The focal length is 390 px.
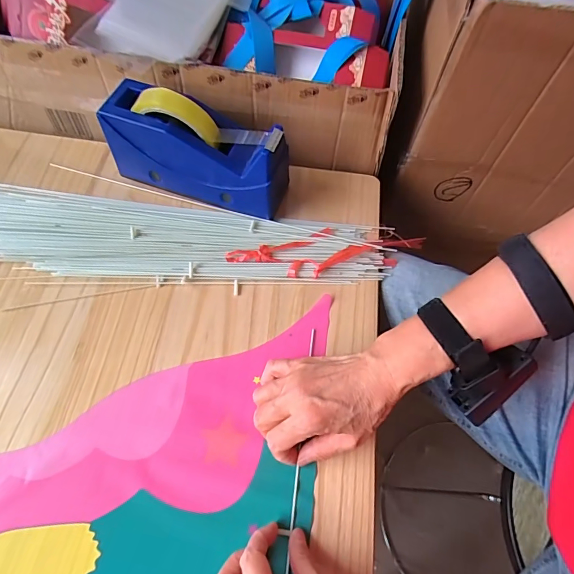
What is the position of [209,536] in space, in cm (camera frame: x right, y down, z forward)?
(-6.5, 20.9, 33.0)

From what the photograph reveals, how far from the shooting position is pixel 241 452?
1.176ft

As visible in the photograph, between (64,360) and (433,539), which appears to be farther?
(433,539)

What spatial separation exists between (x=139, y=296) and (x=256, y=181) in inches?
6.97

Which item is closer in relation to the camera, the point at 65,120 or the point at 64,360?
the point at 64,360

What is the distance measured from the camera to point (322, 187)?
530 millimetres

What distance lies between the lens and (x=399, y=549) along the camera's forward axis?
0.77 meters

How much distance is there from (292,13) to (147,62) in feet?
0.66

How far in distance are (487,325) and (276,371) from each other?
182 mm

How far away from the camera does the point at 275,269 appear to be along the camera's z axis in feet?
1.45

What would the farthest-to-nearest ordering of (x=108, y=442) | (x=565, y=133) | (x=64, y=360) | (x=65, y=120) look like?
(x=65, y=120) > (x=565, y=133) > (x=64, y=360) > (x=108, y=442)

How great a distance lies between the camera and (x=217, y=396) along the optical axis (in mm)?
379

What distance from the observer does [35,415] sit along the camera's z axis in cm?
36.8

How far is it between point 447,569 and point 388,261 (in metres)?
0.67

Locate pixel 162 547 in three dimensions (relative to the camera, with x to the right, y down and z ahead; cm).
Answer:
(-10.2, 21.5, 32.4)

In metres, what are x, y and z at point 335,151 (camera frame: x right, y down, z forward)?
(0.063, -0.174, 0.504)

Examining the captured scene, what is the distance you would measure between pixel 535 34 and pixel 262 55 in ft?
0.97

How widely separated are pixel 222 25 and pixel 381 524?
90.7cm

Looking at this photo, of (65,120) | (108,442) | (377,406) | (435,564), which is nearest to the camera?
(377,406)

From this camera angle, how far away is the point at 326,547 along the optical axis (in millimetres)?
329

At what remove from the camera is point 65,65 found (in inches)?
18.78

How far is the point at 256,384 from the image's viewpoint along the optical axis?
38.7 centimetres

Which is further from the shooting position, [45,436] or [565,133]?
[565,133]
